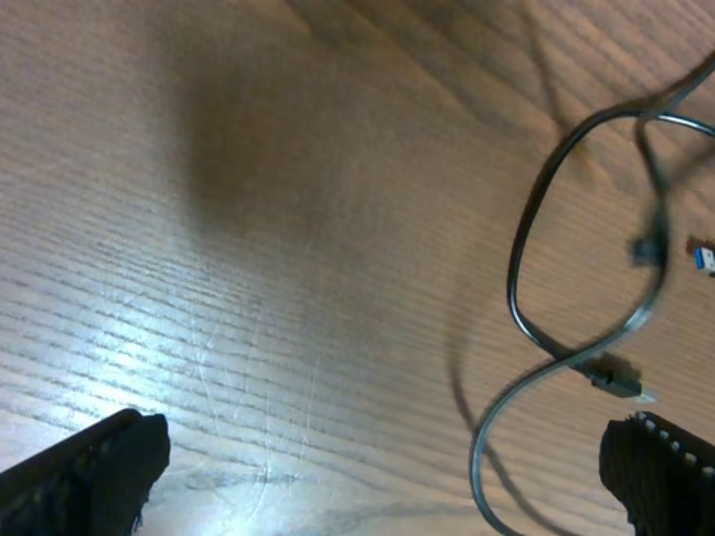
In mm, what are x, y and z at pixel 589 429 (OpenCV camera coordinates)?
(128, 90, 259)

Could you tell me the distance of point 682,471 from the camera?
0.074m

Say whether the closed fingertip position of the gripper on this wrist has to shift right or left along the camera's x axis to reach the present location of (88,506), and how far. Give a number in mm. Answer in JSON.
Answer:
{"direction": "left", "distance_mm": 49}

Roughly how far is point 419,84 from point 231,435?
0.172 metres

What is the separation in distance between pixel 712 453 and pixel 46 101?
21.5 cm

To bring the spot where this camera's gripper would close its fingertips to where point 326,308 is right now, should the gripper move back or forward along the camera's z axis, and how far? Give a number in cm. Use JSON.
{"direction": "forward", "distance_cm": 11.8}

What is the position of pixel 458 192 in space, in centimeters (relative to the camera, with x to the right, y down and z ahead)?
(4.6, -3.4, 21.8)

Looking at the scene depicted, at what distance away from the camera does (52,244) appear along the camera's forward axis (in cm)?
18.5

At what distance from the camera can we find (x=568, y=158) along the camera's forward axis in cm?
22.8

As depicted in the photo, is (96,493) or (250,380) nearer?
(96,493)

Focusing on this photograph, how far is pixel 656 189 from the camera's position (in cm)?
24.3

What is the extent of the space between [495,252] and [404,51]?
0.099 metres

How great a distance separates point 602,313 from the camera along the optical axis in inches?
9.78

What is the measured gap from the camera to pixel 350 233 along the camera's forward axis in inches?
8.27

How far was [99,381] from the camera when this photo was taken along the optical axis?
7.75 inches

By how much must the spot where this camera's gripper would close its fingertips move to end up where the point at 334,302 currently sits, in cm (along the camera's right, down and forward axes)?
(-1.5, -1.8, 11.9)

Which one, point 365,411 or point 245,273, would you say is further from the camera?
point 365,411

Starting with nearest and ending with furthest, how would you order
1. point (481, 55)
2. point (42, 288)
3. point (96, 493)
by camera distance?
1. point (96, 493)
2. point (42, 288)
3. point (481, 55)

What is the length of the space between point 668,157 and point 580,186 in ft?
0.183

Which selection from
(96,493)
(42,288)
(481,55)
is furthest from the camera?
(481,55)

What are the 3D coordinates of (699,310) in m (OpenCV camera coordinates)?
(0.196, 0.024, 0.264)

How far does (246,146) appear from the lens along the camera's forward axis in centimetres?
19.5

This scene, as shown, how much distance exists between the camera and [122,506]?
0.090 m

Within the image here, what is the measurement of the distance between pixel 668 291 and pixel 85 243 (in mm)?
283

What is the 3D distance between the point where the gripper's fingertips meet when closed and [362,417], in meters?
0.136

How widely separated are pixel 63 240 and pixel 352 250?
0.110 metres
